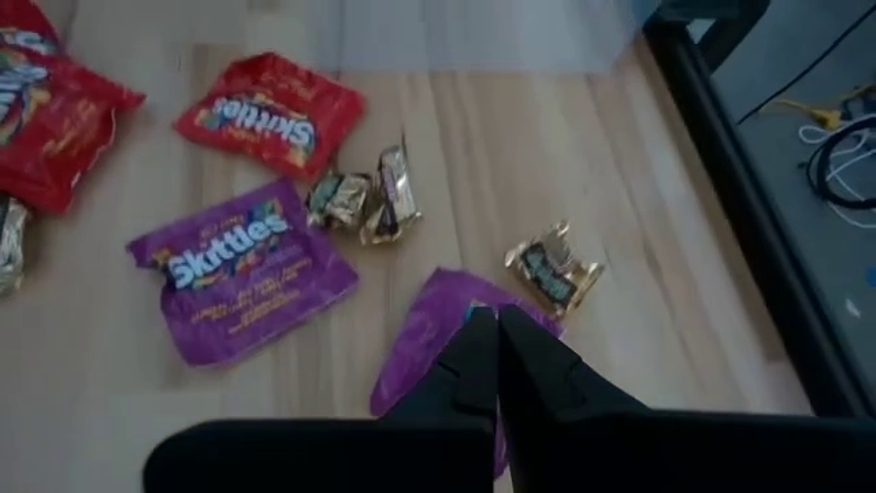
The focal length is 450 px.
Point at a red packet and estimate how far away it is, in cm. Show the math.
Position in the image: (278, 114)
Endpoints: (212, 87), (337, 146)
Span in pixels = √((337 − 212)² + (146 − 87)²) = 138 px
Physical span ≈ 7.9 cm
Distance from the camera = focal length × physical span / span in pixels = 450 × 7.9 / 138 = 25.8 cm
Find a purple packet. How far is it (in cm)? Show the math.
Position in the image: (256, 271)
Endpoints: (163, 310), (319, 231)
Span in pixels = √((319 − 163)² + (310 − 231)²) = 175 px
Physical span ≈ 7.5 cm
Distance from the camera = focal length × physical span / span in pixels = 450 × 7.5 / 175 = 19.3 cm
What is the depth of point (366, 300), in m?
0.216
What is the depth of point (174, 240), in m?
0.203
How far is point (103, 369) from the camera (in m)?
0.182
